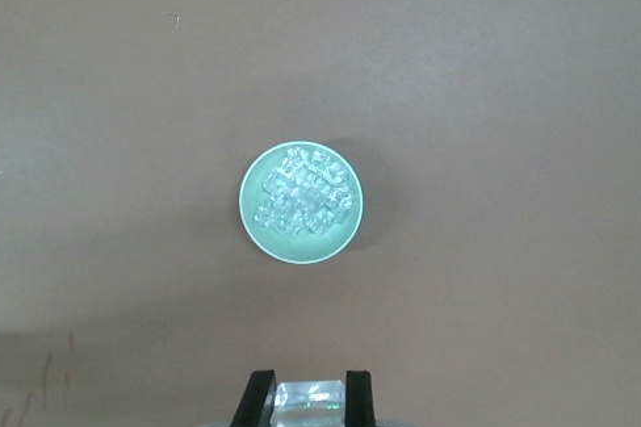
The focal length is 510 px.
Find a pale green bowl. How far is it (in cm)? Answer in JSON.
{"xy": [250, 229], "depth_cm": 56.4}
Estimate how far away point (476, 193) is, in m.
0.60
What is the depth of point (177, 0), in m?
0.57
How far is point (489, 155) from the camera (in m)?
0.59
